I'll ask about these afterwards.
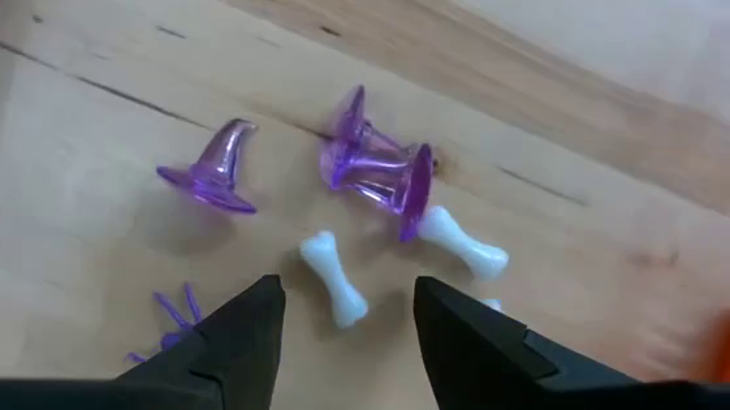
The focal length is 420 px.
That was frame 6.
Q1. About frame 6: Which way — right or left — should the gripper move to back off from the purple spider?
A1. right

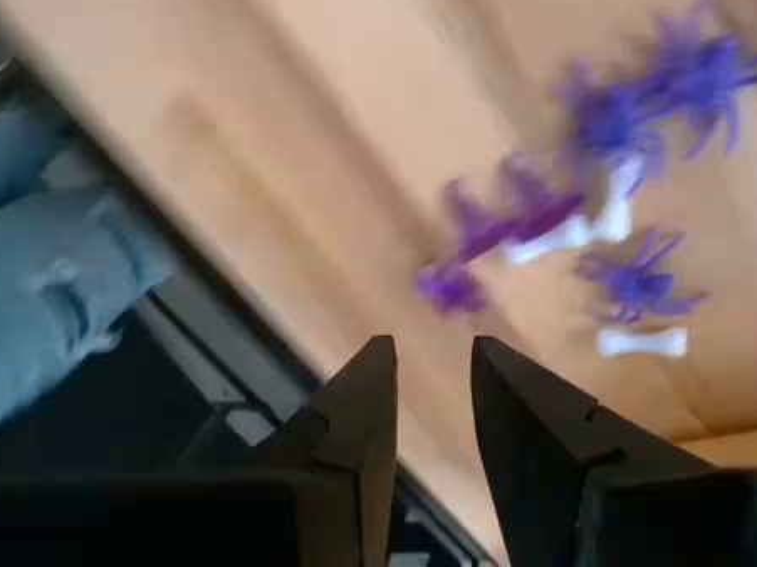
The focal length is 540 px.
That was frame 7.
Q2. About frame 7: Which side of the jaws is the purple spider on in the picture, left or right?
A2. right

